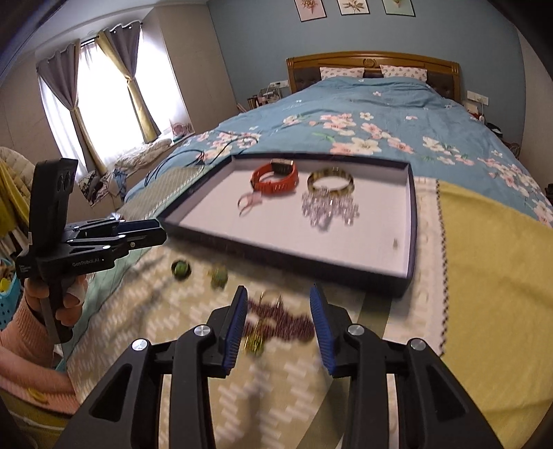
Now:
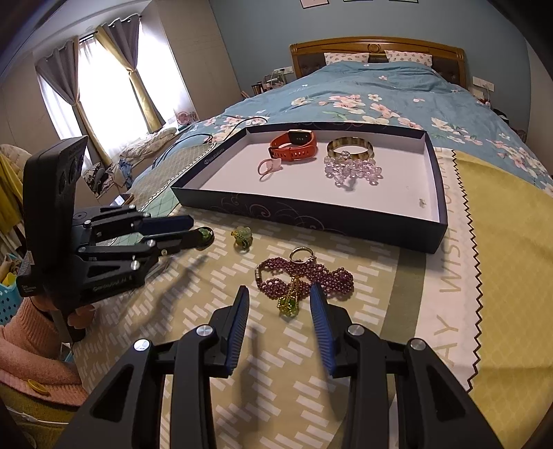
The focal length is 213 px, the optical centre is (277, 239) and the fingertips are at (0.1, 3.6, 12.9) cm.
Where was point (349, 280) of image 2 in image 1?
[310, 327]
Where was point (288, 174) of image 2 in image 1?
[266, 210]
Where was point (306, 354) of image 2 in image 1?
[268, 388]
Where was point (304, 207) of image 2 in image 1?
[273, 255]
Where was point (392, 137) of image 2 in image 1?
[374, 169]
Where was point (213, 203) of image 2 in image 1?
[194, 237]
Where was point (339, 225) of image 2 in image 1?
[307, 271]
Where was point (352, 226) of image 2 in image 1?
[319, 272]
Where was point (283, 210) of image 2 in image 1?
[256, 253]
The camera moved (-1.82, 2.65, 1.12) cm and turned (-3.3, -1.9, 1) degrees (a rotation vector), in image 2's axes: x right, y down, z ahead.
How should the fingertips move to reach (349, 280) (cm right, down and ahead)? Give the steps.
Same point in image 1: (310, 327)
Lens distortion: too large to triangulate
Depth ≈ 13.7 cm
Right of the camera ≈ 4.9 cm
Down from the camera ≈ 2.8 cm
Offset = (right, down, depth) − fingertips = (4.9, 2.8, 13.7) − (0.1, 3.6, 12.9) = (4.8, -0.8, 0.8) cm
Between the fingers? maybe
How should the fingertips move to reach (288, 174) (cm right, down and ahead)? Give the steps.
Same point in image 1: (266, 210)
Lens distortion: small
Corrected for the turn = (266, 210) rotated by (3.3, 1.9, -1) degrees = (272, 198)
Parallax in y = 198 − 174 = 24 px
Pixels from centre = 198 − 239 = -41 px
Depth = (focal length × move down − pixels from centre × move ahead) / parallax = (213 × 2.65 − (-41) × 1.12) / 24 = (564.45 − (-45.92)) / 24 = 610.37 / 24 = 25.4 cm
Right of the camera ≈ 1.3 cm
Down from the camera ≈ -8.0 cm
Offset = (right, down, depth) − fingertips = (1.3, -8.0, 25.4) − (0.1, 3.6, 12.9) = (1.2, -11.6, 12.5) cm
Between the fingers? no
